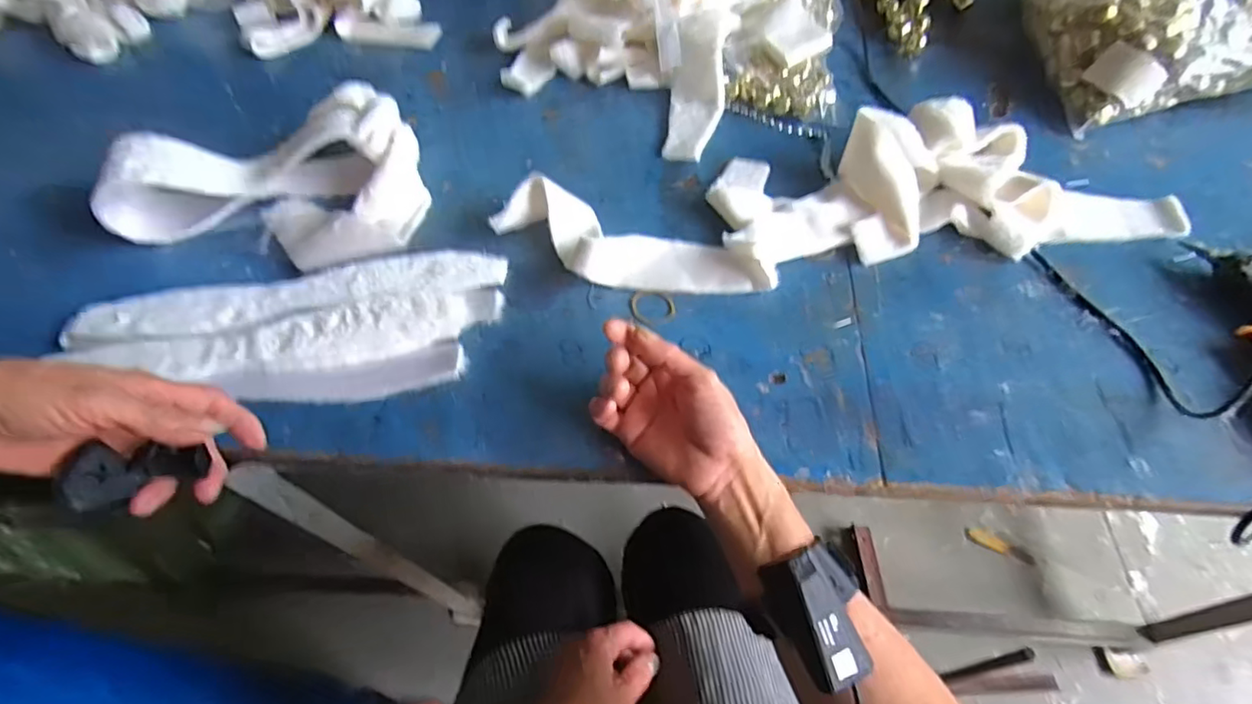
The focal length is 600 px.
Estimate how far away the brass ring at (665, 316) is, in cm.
49.2
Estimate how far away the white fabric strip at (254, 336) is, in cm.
49.0
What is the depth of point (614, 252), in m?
0.49
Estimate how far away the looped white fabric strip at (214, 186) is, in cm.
56.6
